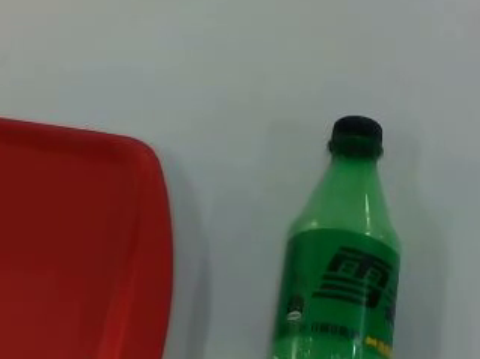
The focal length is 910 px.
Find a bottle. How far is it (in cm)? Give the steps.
Position in the image: (337, 293)
Endpoints: (276, 314), (393, 325)
Size in pixels = √((393 − 276)² + (325 − 314)²) = 118 px
Physical size ≈ 5.9 cm
Distance from the camera = focal length × physical size / size in pixels = 910 × 5.9 / 118 = 45.5 cm
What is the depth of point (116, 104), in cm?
58.8
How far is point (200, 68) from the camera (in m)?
0.600
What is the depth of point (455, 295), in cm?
51.9
